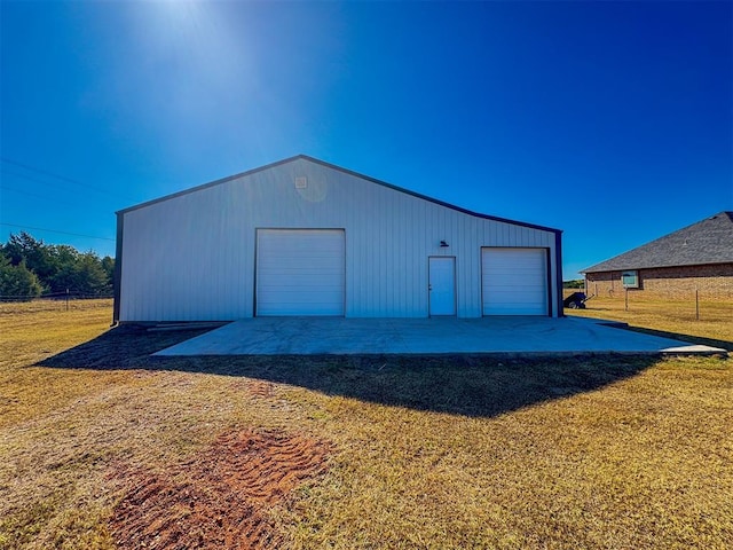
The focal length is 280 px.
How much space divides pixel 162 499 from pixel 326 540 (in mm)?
1064

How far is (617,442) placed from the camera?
228 cm

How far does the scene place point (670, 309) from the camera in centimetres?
1301

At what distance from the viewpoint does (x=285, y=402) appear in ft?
10.0

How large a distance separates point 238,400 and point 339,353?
1967 millimetres

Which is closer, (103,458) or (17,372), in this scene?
(103,458)

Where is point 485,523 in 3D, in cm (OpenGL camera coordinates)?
(62, -130, -147)

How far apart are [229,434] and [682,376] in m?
5.73

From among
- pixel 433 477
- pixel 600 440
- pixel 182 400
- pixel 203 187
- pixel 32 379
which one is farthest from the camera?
pixel 203 187

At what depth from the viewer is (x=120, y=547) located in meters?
1.35

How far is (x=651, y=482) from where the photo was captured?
1.81 metres

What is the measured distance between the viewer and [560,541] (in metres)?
1.36

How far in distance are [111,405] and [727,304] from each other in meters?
25.4

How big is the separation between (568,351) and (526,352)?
0.77m

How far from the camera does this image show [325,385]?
3531 mm

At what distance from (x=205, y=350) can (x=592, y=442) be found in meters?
5.59

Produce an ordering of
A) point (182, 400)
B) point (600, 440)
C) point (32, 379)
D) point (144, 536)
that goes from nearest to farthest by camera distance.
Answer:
point (144, 536) < point (600, 440) < point (182, 400) < point (32, 379)

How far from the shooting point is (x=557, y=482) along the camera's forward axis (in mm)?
1798

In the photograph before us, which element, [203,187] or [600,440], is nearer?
[600,440]

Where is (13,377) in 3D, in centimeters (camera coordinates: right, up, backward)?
(-483, -140, -384)

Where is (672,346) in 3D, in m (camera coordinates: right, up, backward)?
(5.67, -1.33, -5.20)

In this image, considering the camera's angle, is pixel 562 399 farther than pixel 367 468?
Yes

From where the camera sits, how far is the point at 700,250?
741 inches
